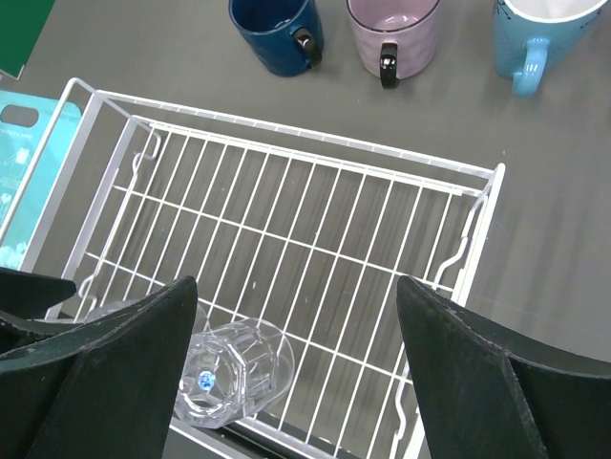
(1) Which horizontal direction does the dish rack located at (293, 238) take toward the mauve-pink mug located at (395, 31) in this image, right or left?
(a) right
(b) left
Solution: (a)
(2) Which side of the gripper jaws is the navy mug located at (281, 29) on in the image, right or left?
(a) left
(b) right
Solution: (a)
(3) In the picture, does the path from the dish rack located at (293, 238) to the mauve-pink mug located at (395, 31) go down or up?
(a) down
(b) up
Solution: (b)
